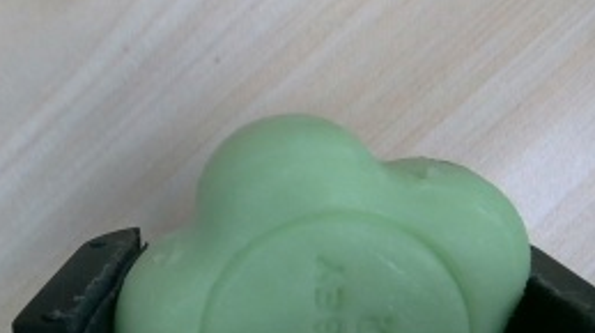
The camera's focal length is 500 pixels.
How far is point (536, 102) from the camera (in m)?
0.147
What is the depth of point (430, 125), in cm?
14.5
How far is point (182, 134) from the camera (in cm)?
14.0
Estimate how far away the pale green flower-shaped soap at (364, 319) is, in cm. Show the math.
Physical size ≈ 5.7 cm
Opposite edges: (121, 298), (501, 331)
Apparent size = √((501 - 121)² + (331 - 298)²) = 381 px
Distance from the camera = focal length · physical size / apparent size = 500 · 5.7 / 381 = 7.5 cm
